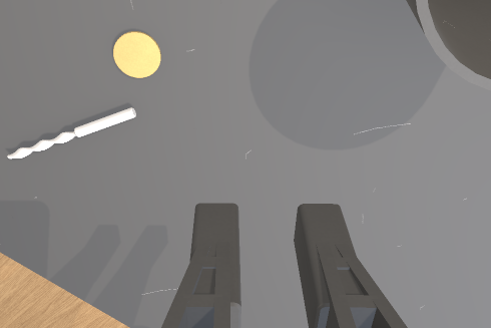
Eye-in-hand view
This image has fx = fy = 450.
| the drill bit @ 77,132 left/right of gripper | Left |
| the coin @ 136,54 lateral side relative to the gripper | Left |
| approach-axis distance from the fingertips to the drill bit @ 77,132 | 0.113 m |
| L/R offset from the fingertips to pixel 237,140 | Left: 0.005 m |
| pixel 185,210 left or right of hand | Left |
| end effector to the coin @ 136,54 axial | 0.117 m |
